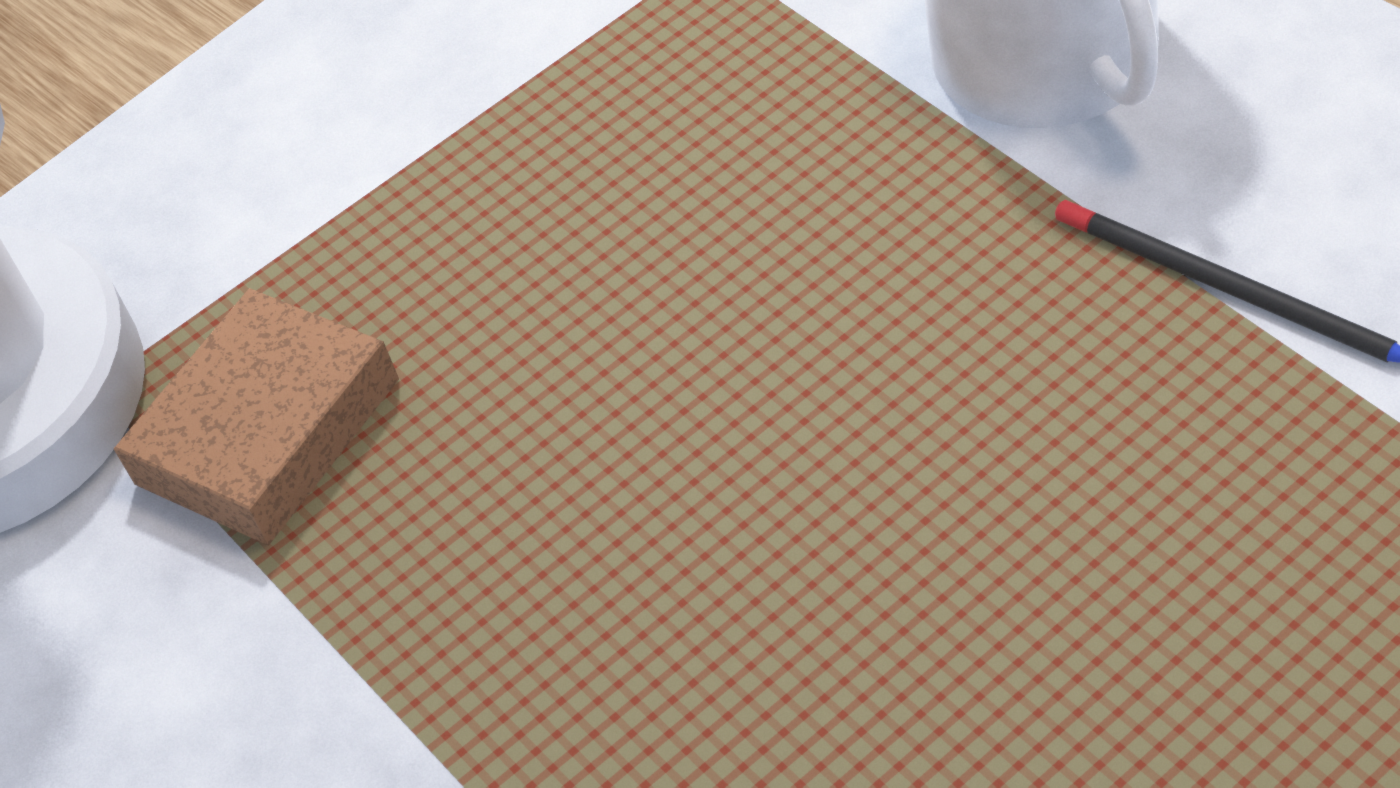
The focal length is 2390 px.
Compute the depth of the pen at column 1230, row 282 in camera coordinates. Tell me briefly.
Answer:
86.5 cm, roughly.
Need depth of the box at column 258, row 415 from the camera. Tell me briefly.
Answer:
About 87.6 cm.
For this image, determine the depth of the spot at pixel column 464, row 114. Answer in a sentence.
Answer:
It's roughly 99.2 cm from the lens.
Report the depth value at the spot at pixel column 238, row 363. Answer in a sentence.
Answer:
It's 89.3 cm away.
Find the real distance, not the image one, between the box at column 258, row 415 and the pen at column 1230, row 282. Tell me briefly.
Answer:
35.7 cm
